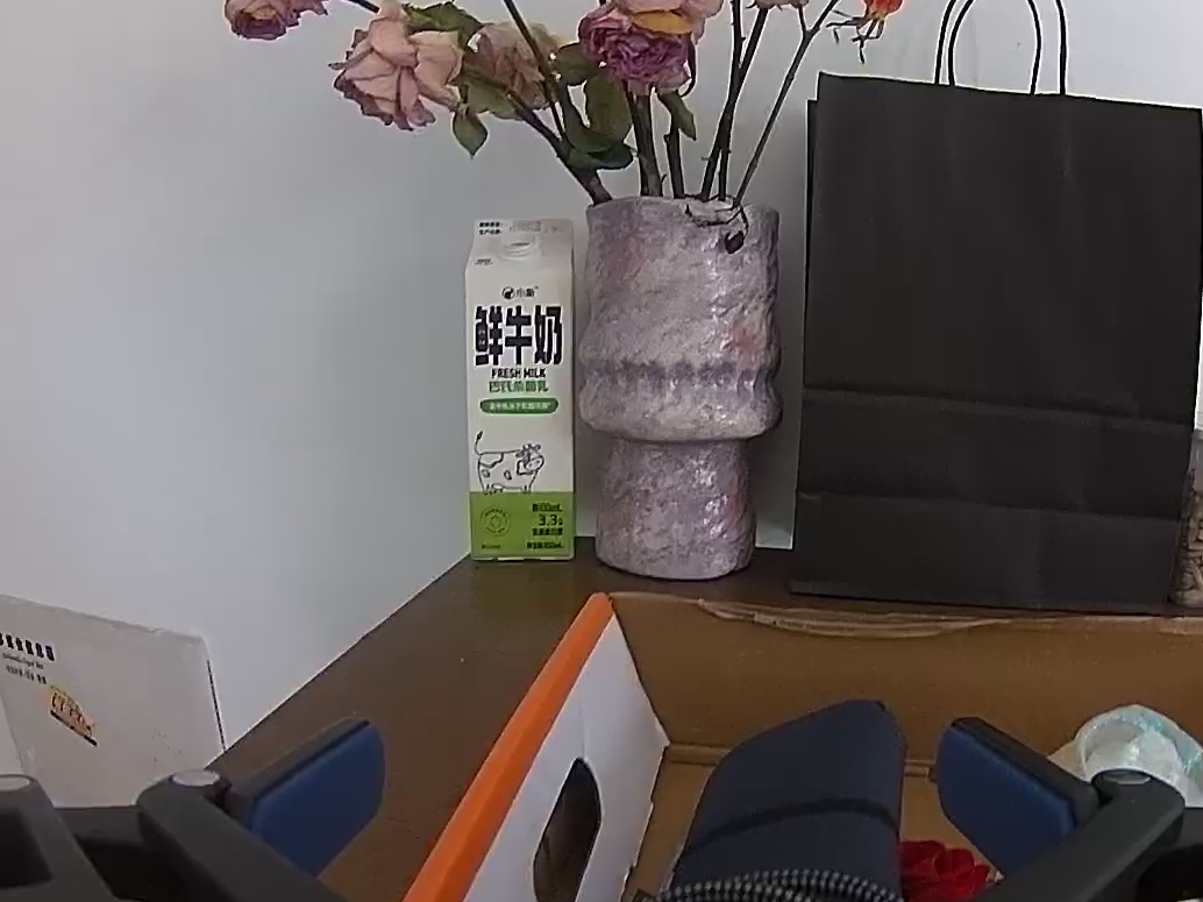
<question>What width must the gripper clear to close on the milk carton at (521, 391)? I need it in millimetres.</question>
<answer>About 72 millimetres.</answer>
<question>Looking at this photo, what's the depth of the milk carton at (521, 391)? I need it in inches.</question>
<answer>It's about 22.5 inches away.</answer>
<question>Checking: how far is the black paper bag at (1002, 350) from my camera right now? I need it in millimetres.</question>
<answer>Close to 495 millimetres.</answer>
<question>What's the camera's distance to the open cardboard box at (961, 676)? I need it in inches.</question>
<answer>Estimated at 12.5 inches.</answer>
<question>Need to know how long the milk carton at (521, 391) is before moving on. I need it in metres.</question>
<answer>close to 0.238 metres</answer>
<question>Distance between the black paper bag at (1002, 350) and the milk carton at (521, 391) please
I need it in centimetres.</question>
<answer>~31.1 centimetres</answer>
